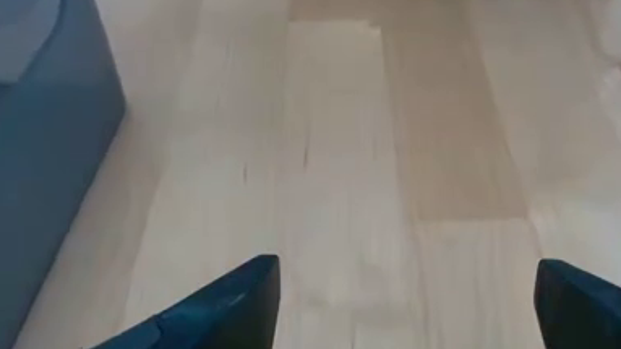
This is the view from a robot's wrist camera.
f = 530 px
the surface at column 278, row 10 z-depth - 286 millimeters
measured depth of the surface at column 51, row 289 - 183 millimeters
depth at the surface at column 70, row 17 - 189 millimeters
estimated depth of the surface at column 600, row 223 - 180 millimeters
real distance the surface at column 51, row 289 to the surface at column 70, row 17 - 93 millimeters
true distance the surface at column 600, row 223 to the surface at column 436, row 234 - 60 millimeters
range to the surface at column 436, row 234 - 184 millimeters
